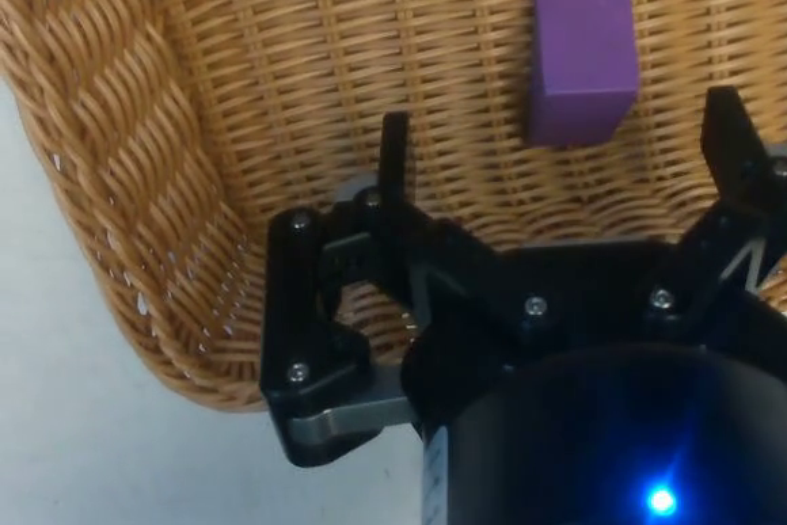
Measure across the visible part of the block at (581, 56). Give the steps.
Real size ≈ 3.1 cm
Endpoints: (533, 56), (637, 56)
Size in pixels = 637 − 533 = 104 px
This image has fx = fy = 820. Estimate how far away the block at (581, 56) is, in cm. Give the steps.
Depth = focal length × real size / size in pixels = 820 × 3.1 / 104 = 24.4 cm
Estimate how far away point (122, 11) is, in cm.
25.5
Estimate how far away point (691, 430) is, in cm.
10.9
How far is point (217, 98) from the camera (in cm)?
28.5
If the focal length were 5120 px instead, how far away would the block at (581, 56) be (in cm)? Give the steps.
Depth = focal length × real size / size in pixels = 5120 × 3.1 / 104 = 152.6 cm
